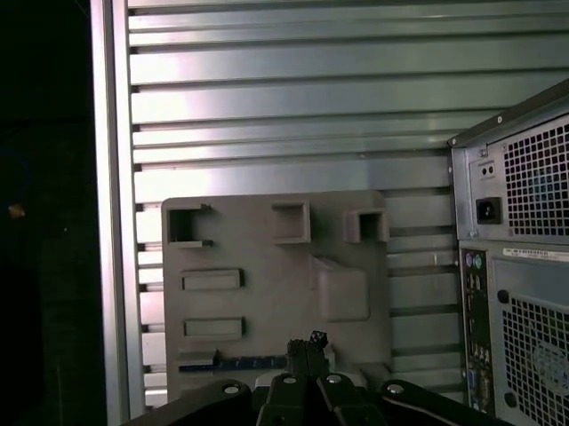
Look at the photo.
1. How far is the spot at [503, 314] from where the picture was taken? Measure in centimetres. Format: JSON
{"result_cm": 27.8}
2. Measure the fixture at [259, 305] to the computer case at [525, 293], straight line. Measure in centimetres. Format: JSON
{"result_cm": 21.9}
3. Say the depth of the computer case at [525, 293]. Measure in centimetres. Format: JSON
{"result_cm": 25.3}
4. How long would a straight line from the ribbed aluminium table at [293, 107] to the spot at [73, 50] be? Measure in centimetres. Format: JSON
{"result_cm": 115.8}
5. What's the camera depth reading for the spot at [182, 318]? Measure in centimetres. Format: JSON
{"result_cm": 33.7}
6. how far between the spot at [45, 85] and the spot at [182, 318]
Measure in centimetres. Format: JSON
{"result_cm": 119.0}
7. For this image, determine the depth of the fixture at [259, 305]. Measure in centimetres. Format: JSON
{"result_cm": 33.9}
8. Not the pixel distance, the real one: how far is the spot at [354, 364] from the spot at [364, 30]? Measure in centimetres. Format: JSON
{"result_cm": 33.5}
